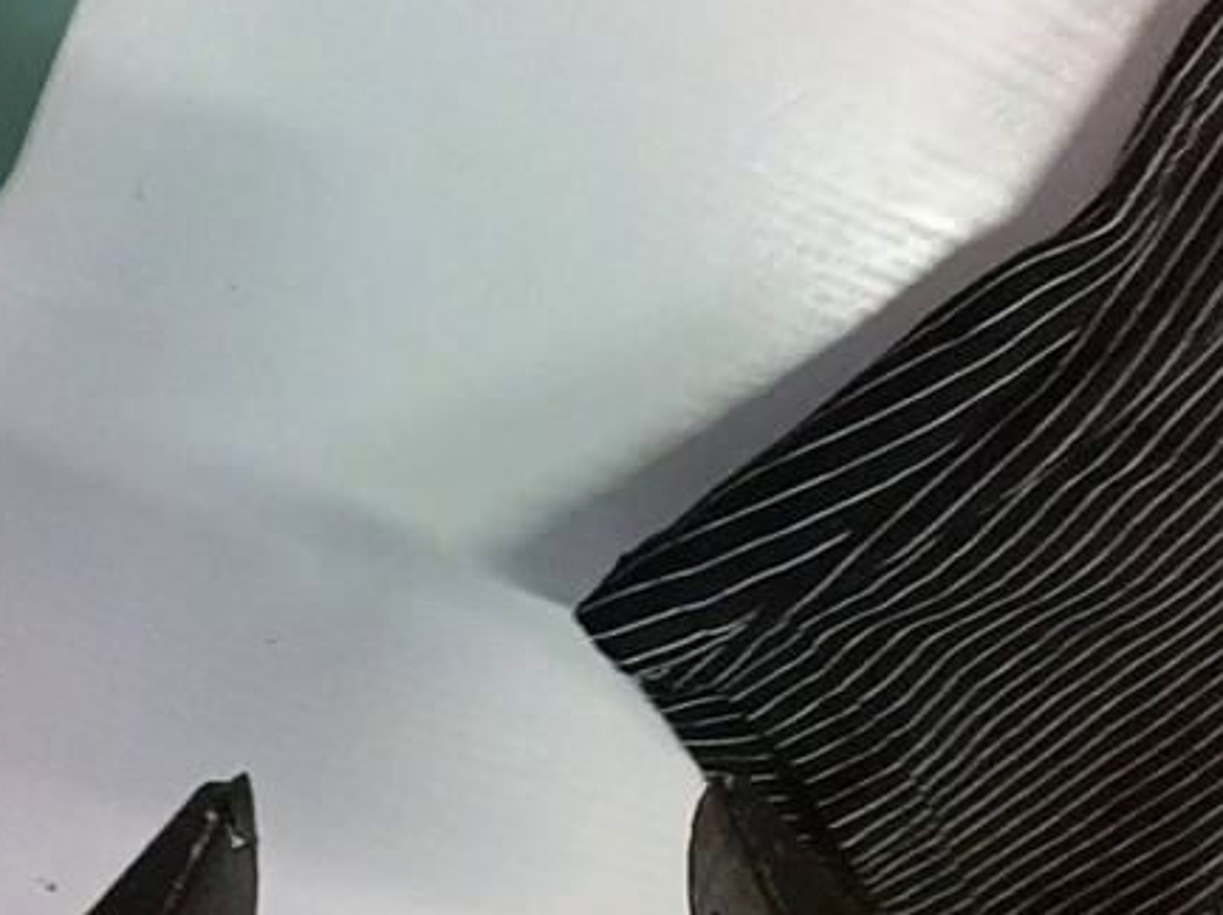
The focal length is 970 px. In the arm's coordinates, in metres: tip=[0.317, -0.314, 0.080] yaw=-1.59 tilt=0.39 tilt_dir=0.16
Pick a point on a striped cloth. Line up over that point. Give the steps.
Striped cloth: at (1046, 622)
Spot straight below the gripper: (506, 611)
Gap right in the picture: about 0.096 m
Gap up in the picture: about 0.000 m
Picture right, in the arm's axes = (cos(yaw), sin(yaw)) = (cos(-1.59), sin(-1.59)) = (-0.019, -1.000)
Picture up, in the arm's axes = (-sin(yaw), cos(yaw)) = (1.000, -0.019)
Move = gap right * picture right + gap up * picture up = 0.096 * (-0.019, -1.000) + 0.000 * (1.000, -0.019) = (-0.002, -0.096) m
New position = tip + move = (0.317, -0.314) + (-0.002, -0.096) = (0.315, -0.410) m
Length of the move = sqrt((-0.002)^2 + (-0.096)^2) = 0.096 m
Lined up before the move (within 0.02 m)? 0.096 >= 0.02, so no
